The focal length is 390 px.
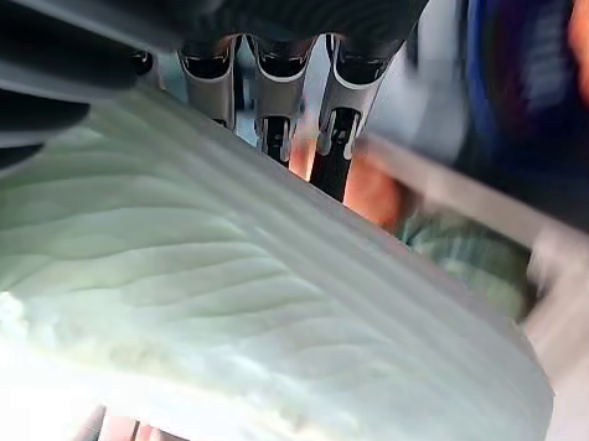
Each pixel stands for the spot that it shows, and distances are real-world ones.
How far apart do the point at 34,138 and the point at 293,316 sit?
6.4cm

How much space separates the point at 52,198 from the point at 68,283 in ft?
0.059

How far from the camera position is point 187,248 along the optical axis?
8.5 centimetres

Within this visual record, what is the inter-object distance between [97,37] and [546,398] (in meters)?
0.149

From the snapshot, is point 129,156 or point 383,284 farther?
point 383,284

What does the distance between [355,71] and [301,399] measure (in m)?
0.090

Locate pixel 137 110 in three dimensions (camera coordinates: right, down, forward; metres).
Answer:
(-0.036, -0.025, 0.088)

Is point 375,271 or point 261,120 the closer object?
point 375,271

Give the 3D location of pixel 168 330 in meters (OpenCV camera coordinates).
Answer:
(-0.028, 0.024, 0.082)

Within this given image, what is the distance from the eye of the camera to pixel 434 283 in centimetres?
12.0

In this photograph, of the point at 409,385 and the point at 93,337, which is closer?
the point at 93,337

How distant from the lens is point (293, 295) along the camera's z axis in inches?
3.70

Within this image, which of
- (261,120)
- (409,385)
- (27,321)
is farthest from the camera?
(261,120)

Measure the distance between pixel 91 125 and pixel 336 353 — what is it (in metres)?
0.078

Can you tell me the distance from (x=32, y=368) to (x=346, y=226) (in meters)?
0.083

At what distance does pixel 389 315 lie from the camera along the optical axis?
4.17 inches

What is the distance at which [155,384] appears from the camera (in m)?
0.081

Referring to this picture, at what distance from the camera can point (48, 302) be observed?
0.249 feet

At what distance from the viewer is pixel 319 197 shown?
106 mm

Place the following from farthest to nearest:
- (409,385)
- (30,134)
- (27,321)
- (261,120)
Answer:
(261,120) → (409,385) → (27,321) → (30,134)

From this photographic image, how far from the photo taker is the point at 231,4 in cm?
7.5

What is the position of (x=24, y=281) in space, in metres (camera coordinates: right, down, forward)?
(-0.056, 0.013, 0.075)

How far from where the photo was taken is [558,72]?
531 millimetres
